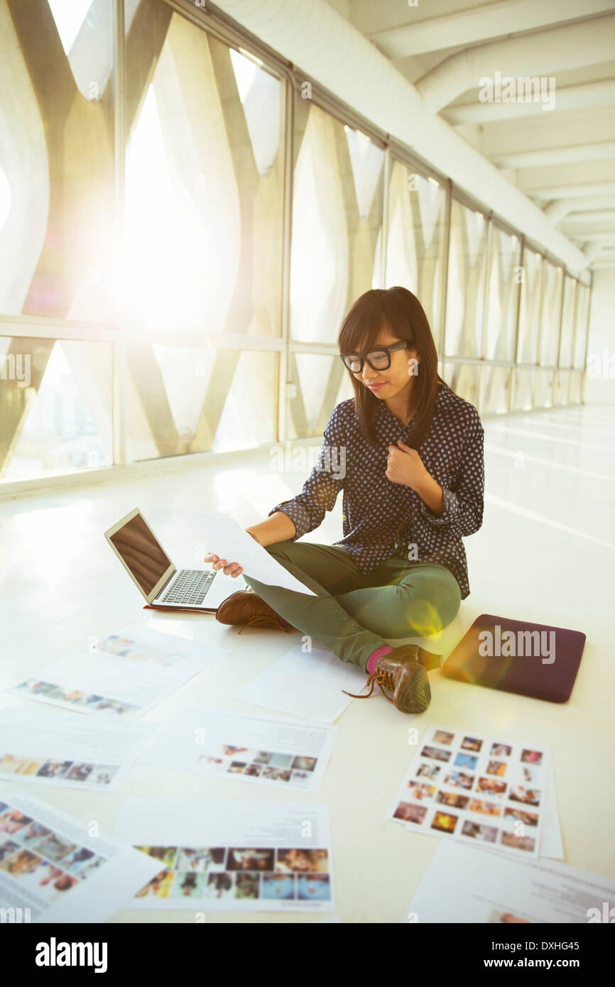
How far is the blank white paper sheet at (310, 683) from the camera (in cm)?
176.0
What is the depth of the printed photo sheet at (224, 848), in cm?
113.3
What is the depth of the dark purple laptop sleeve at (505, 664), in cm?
186.7
